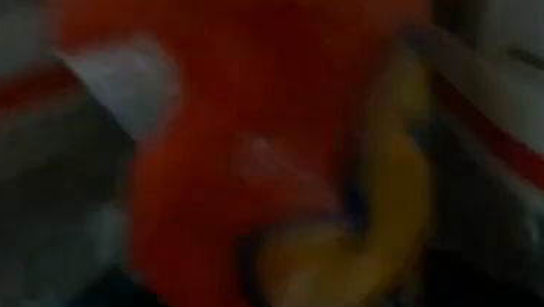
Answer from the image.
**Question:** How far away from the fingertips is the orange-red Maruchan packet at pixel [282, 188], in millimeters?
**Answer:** 33 mm.

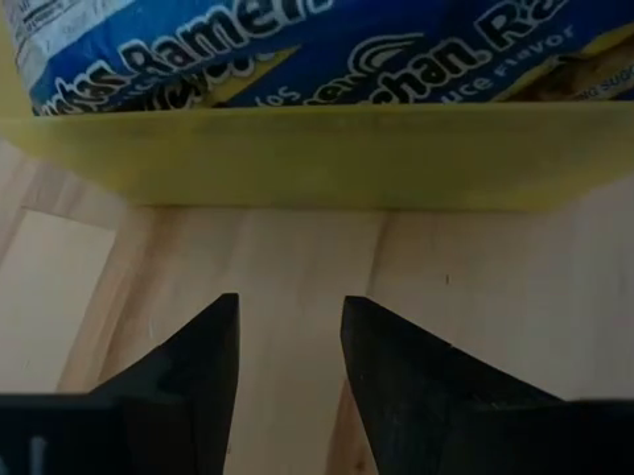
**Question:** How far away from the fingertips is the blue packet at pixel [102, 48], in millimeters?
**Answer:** 76 mm.

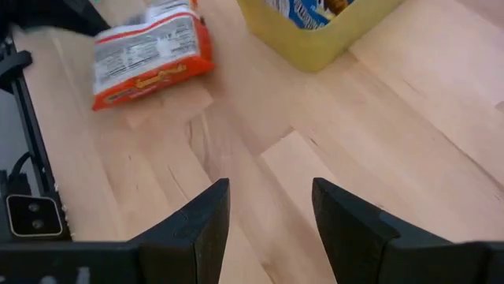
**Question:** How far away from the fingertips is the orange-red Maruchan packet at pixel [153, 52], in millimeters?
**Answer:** 217 mm.

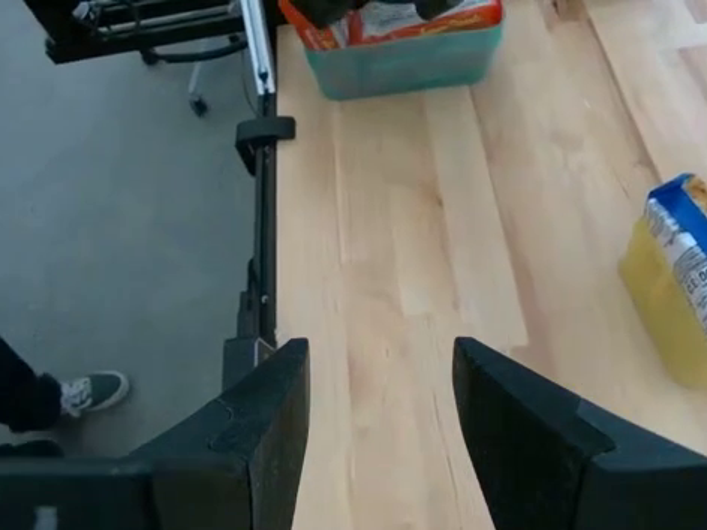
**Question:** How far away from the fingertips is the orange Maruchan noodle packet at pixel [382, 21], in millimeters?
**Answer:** 423 mm.

